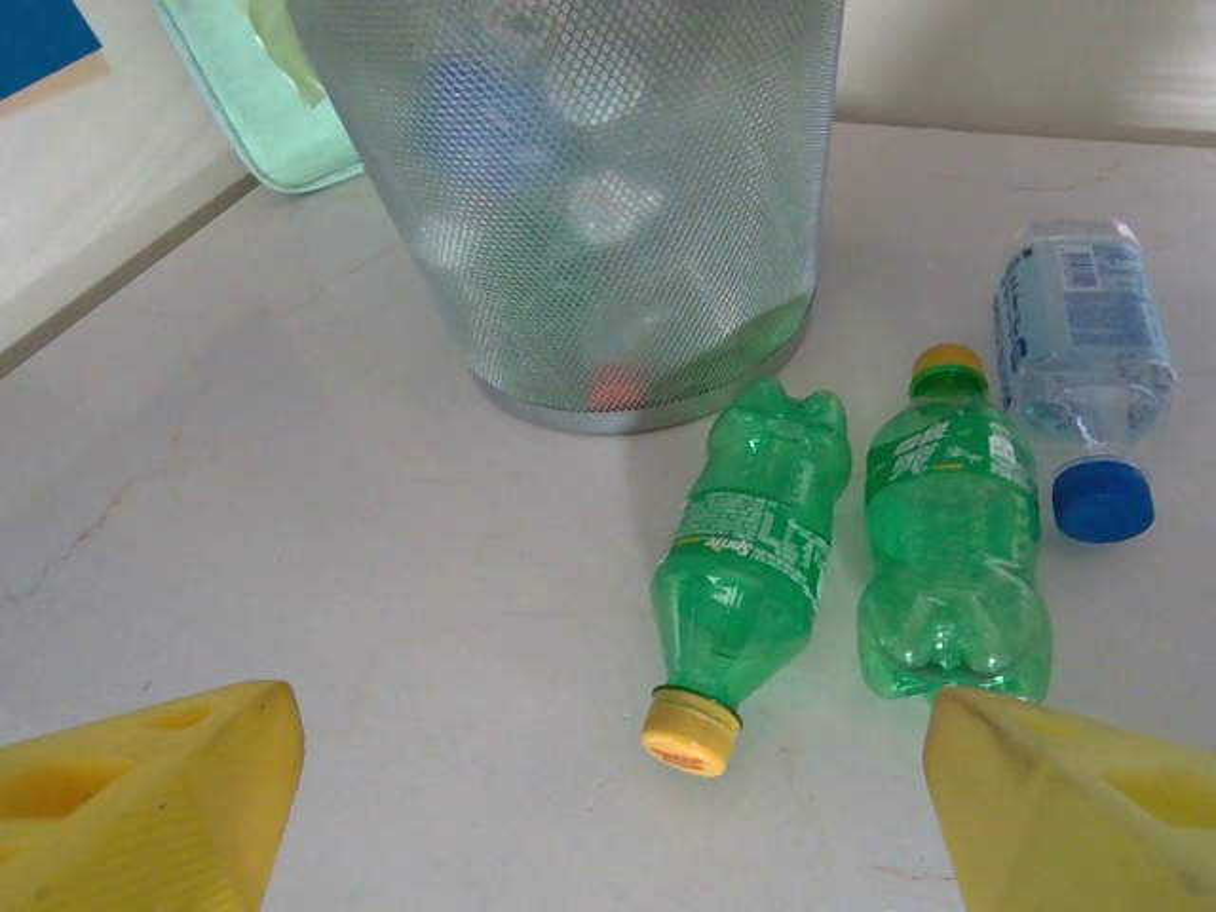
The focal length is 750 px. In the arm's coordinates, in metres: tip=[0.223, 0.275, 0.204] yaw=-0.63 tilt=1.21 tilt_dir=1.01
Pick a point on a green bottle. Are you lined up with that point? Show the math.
Green bottle: at (736, 584)
Where the gripper would land if it went straight down: below the picture
Error right in the picture: about 0.021 m
Error up in the picture: about 0.102 m
Picture right, in the arm's axes = (cos(yaw), sin(yaw)) = (cos(-0.63), sin(-0.63)) = (0.808, -0.589)
Picture up, in the arm's axes = (-sin(yaw), cos(yaw)) = (0.589, 0.808)
Move = error right * picture right + error up * picture up = 0.021 * (0.808, -0.589) + 0.102 * (0.589, 0.808) = (0.077, 0.070) m
Goal = tip + move = (0.223, 0.275) + (0.077, 0.070) = (0.300, 0.345) m
Distance to move = sqrt(0.077^2 + 0.070^2) = 0.104 m
Lined up (within 0.02 m)? 0.104 >= 0.02, so no
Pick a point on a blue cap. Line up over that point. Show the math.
Blue cap: at (1099, 494)
Where the gripper would land if it went straight down: below the picture
Error right in the picture: about 0.159 m
Error up in the picture: about 0.140 m
Picture right, in the arm's axes = (cos(yaw), sin(yaw)) = (cos(-0.63), sin(-0.63)) = (0.808, -0.589)
Picture up, in the arm's axes = (-sin(yaw), cos(yaw)) = (0.589, 0.808)
Move = error right * picture right + error up * picture up = 0.159 * (0.808, -0.589) + 0.140 * (0.589, 0.808) = (0.211, 0.019) m
Goal = tip + move = (0.223, 0.275) + (0.211, 0.019) = (0.434, 0.294) m
Distance to move = sqrt(0.211^2 + 0.019^2) = 0.212 m
Lined up before the move (within 0.02 m)? 0.212 >= 0.02, so no
